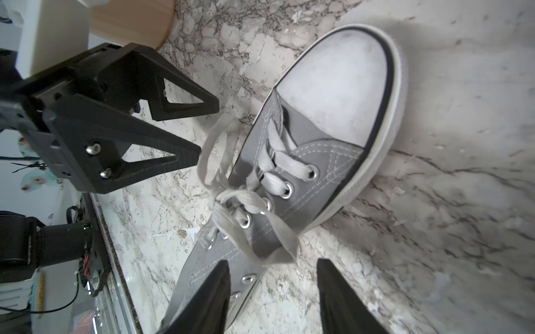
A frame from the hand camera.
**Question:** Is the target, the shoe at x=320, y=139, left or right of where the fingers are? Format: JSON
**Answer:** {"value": "right"}

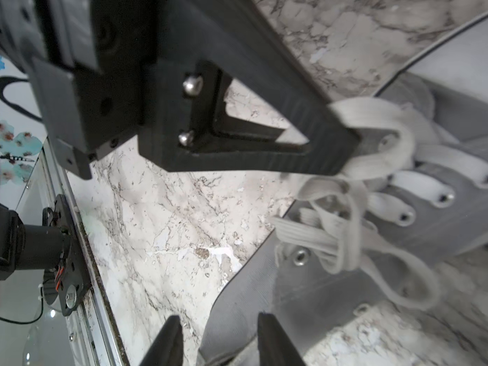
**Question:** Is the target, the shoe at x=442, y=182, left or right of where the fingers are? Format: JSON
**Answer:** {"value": "right"}

